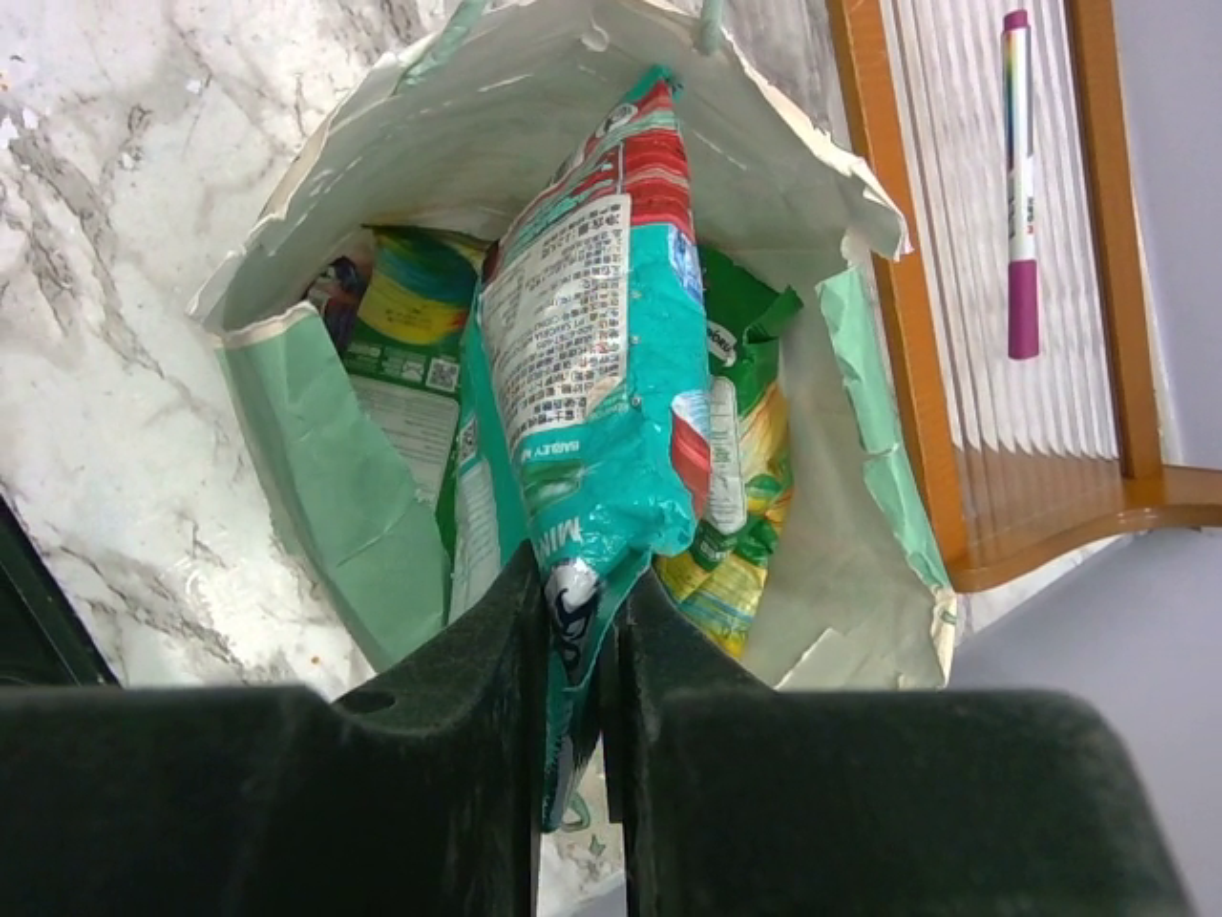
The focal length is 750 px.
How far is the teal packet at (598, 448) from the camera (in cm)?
13.1
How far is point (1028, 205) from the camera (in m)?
0.31
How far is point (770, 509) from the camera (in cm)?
26.5
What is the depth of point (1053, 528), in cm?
33.4
